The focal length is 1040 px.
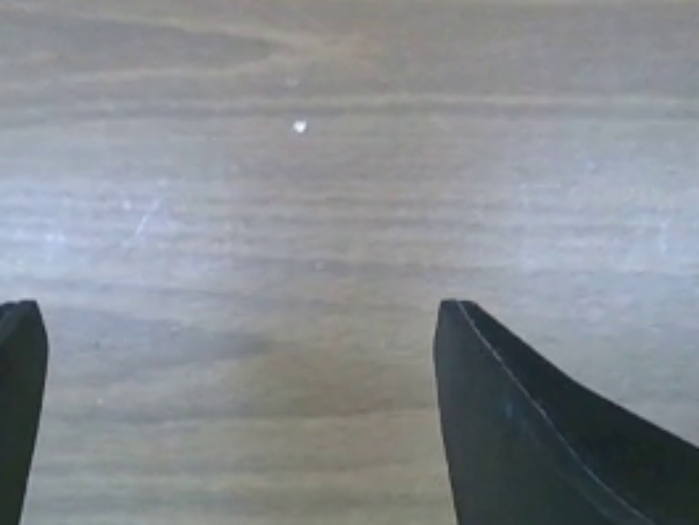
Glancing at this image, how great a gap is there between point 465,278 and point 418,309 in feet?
0.04

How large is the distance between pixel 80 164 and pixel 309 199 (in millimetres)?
58

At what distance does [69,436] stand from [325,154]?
93 mm

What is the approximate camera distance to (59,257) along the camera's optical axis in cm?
25.3

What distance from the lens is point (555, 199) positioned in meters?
0.25

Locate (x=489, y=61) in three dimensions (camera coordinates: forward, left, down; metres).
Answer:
(0.251, -0.034, -0.049)

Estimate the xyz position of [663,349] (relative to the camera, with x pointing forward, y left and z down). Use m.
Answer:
(0.246, -0.072, 0.020)

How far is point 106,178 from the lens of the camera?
0.832 feet

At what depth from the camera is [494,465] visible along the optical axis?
0.369 feet

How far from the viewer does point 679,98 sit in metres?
0.25

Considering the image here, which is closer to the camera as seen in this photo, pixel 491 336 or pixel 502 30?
pixel 491 336

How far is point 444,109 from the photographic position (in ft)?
0.82

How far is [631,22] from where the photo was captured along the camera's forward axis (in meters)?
0.25

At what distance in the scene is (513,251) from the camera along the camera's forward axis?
0.816 feet

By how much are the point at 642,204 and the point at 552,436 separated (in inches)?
6.39

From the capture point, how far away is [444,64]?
0.824 feet

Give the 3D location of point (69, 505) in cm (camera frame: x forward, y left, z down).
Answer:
(25.1, 6.8, 5.9)

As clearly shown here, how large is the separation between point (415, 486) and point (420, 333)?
3.6 cm

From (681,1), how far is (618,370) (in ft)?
0.29

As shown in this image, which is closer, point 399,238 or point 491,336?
point 491,336
